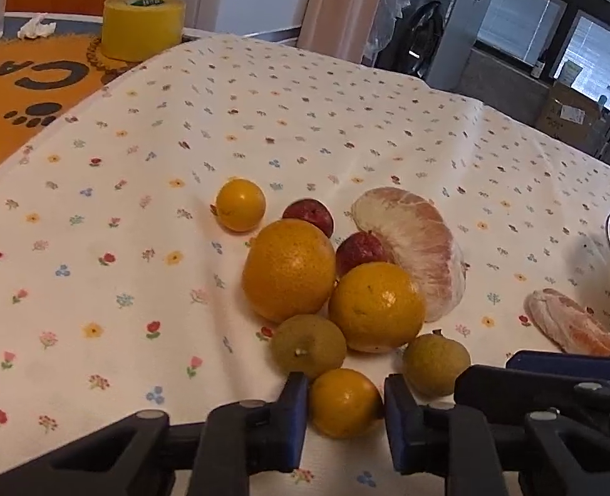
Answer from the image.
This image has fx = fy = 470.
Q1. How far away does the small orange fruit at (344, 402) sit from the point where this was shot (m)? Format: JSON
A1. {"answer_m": 0.151}

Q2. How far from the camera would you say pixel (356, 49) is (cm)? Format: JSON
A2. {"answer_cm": 122.4}

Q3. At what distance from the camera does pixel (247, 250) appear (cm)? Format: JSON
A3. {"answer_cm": 22.5}

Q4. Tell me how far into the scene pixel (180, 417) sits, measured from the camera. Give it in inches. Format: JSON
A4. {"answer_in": 5.9}

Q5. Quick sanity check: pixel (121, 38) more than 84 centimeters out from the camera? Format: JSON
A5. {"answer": false}

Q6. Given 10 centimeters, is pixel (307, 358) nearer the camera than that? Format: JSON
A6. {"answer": false}

